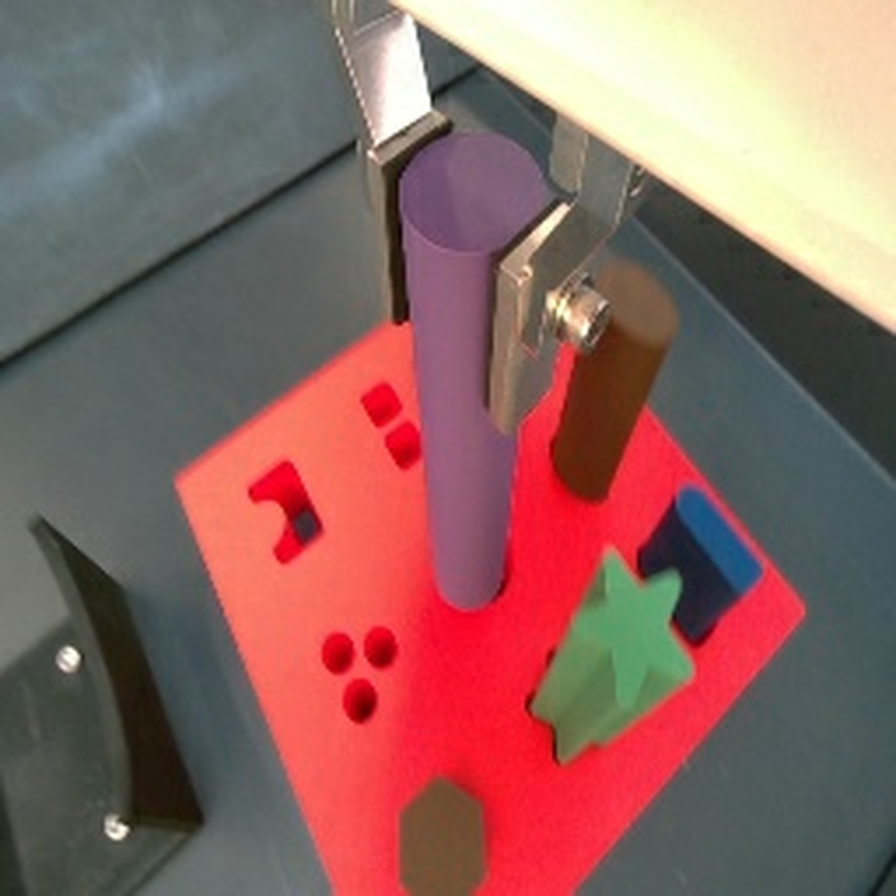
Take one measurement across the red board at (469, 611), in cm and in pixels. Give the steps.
Real size ≈ 22.9 cm
Edges: (281, 753), (682, 452)
Size in the image = √((682 − 281)² + (753 − 452)²) = 501 px
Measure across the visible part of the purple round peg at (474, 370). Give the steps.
Real size ≈ 15.1 cm
Edges: (474, 134), (474, 607)
Size in the image = 607 − 134 = 473 px
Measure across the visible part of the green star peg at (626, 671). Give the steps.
Real size ≈ 3.3 cm
Edges: (566, 641), (669, 692)
Size in the image = √((669 − 566)² + (692 − 641)²) = 115 px
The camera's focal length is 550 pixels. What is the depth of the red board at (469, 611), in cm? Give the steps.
Depth = focal length × real size / size in the image = 550 × 22.9 / 501 = 25.1 cm
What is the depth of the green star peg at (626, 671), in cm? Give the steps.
Depth = focal length × real size / size in the image = 550 × 3.3 / 115 = 15.8 cm
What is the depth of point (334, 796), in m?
0.23
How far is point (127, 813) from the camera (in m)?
0.21
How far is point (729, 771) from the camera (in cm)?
27.8
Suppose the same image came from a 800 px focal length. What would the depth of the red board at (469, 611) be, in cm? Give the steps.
Depth = focal length × real size / size in the image = 800 × 22.9 / 501 = 36.6 cm
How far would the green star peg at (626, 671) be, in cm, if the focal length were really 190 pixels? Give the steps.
Depth = focal length × real size / size in the image = 190 × 3.3 / 115 = 5.5 cm
